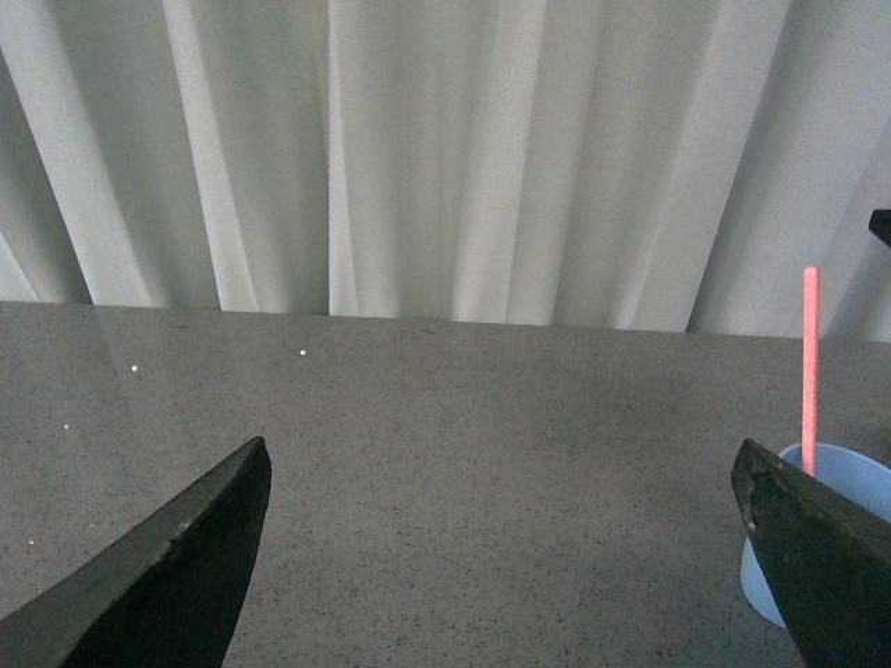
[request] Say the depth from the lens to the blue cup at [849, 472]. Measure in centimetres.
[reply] About 34.4 cm.
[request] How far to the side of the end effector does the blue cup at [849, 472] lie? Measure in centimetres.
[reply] Right 24.5 cm.
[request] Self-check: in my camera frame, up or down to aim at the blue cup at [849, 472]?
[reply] Down.
